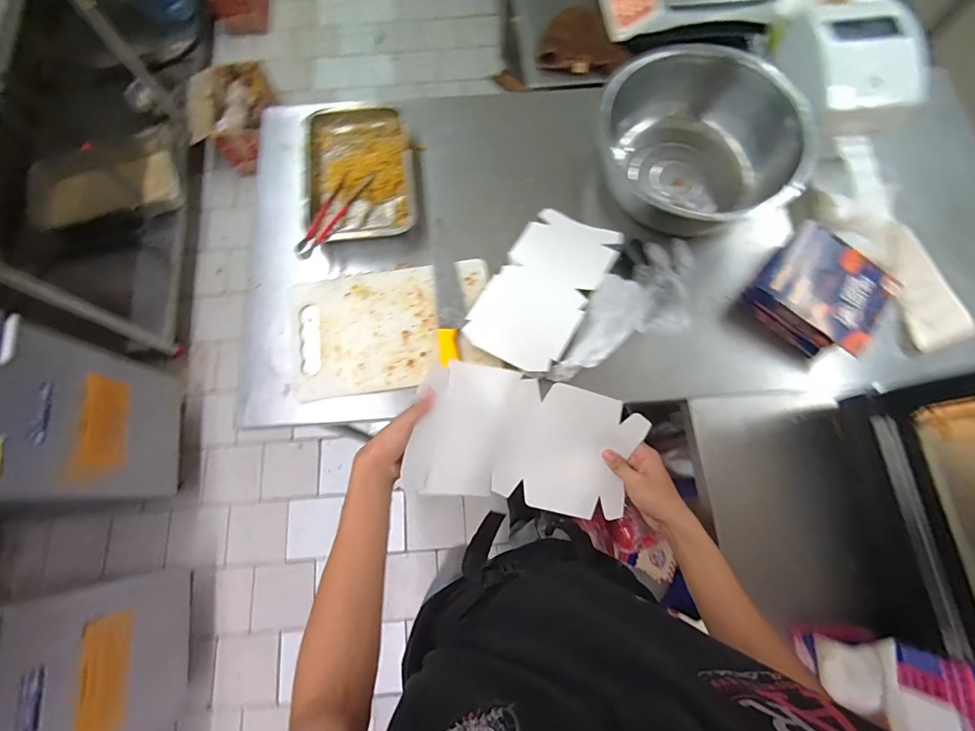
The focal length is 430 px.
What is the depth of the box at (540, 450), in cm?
57.8
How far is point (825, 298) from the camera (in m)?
0.730
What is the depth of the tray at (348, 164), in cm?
87.0
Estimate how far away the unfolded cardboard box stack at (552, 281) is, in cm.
78.6
